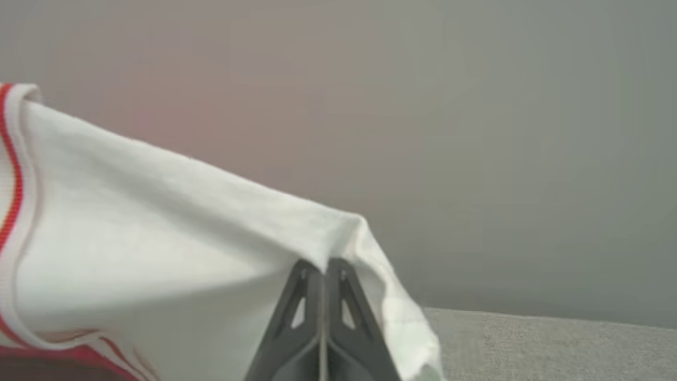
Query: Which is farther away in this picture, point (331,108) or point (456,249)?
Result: point (456,249)
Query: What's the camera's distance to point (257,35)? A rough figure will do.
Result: 341 mm
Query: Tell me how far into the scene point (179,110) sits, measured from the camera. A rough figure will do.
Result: 392 mm
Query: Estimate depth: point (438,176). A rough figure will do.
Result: 382 mm
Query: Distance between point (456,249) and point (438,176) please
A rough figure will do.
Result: 82 mm
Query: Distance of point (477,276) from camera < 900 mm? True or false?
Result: true
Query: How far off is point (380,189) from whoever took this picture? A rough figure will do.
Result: 399 mm
